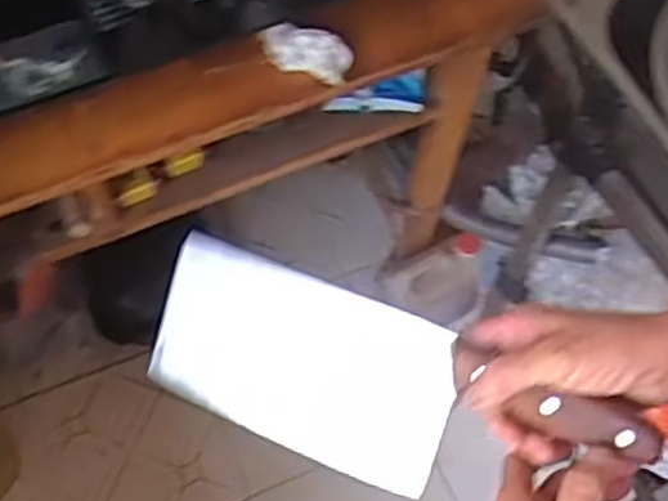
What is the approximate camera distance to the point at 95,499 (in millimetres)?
1304

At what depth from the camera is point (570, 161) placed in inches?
37.58

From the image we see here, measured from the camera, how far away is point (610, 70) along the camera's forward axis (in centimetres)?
80.8

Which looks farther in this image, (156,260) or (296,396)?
(156,260)

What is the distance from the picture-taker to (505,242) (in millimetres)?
1253

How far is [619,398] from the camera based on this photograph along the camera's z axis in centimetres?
48.0

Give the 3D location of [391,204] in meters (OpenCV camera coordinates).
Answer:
(0.086, -0.069, 1.273)

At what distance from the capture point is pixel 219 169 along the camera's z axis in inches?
39.22

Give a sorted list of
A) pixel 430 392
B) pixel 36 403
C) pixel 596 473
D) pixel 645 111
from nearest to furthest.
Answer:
pixel 596 473
pixel 430 392
pixel 645 111
pixel 36 403

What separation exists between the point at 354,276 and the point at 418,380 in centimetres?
104.6

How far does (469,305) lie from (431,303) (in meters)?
0.07

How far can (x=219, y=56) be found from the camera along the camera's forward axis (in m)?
0.87

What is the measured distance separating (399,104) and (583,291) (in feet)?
1.17

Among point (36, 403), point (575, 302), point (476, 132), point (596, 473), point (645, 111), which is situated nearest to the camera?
point (596, 473)

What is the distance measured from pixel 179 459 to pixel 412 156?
1.963 ft

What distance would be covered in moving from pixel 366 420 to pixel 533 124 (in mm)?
1139

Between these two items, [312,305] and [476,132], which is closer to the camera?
[312,305]

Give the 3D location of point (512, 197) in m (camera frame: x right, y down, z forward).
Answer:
(0.272, -0.081, 1.298)

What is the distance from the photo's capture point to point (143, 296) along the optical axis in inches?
55.68

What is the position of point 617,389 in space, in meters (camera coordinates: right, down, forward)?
(0.155, 0.076, 0.474)

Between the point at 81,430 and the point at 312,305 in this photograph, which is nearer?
the point at 312,305

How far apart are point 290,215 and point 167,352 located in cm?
88.3

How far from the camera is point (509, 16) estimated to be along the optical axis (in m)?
0.94
